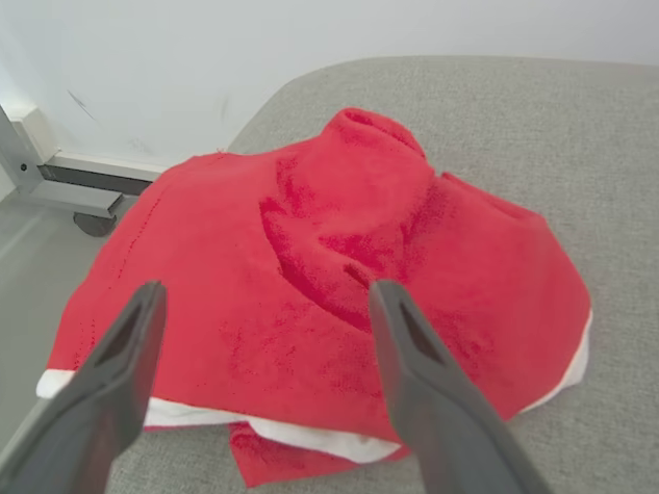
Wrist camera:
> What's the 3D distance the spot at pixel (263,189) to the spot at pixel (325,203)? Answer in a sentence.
That's roughly 2.5 centimeters.
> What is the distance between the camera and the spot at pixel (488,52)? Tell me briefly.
Around 52.3 centimeters.
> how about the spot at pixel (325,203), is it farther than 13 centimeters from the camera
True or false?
true
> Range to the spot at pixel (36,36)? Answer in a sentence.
I'd say 65.0 centimeters.
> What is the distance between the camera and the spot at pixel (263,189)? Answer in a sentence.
It's 20.5 centimeters away.
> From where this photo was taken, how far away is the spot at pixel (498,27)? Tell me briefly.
50.8 centimeters.
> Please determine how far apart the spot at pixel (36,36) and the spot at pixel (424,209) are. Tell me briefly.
Around 67.7 centimeters, point to point.
